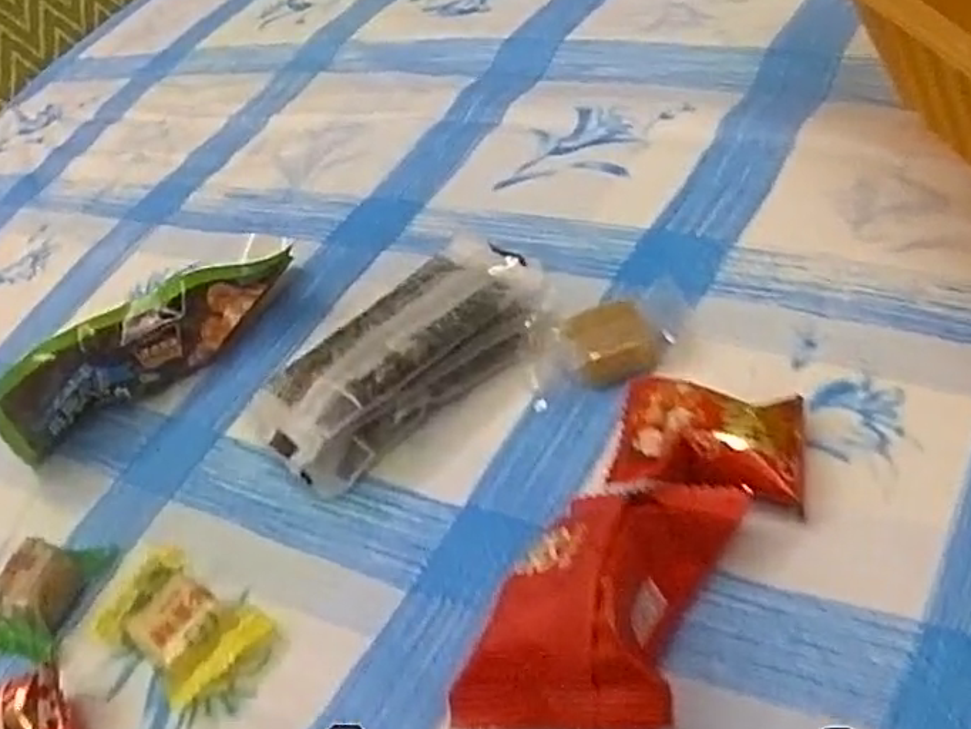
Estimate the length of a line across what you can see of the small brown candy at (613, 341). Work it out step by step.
Real span ≈ 2.4 cm
Endpoints: (571, 357), (656, 326)
Span in the image = sqrt((656 - 571)^2 + (357 - 326)^2) = 90 px
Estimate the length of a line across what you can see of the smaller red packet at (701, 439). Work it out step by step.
Real span ≈ 4.5 cm
Endpoints: (620, 425), (804, 458)
Span in the image = sqrt((804 - 620)^2 + (458 - 425)^2) = 187 px
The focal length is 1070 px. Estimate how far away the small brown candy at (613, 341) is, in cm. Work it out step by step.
Depth = focal length * real span / span in the image = 1070 * 2.4 / 90 = 28.5 cm
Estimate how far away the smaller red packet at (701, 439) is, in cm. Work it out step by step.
Depth = focal length * real span / span in the image = 1070 * 4.5 / 187 = 25.7 cm
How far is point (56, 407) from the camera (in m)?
0.306
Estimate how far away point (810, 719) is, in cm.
20.8
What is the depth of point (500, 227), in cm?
34.4
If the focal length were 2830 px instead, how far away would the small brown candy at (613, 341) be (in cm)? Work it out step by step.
Depth = focal length * real span / span in the image = 2830 * 2.4 / 90 = 75.5 cm
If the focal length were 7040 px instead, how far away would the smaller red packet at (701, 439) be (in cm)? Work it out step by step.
Depth = focal length * real span / span in the image = 7040 * 4.5 / 187 = 169.4 cm
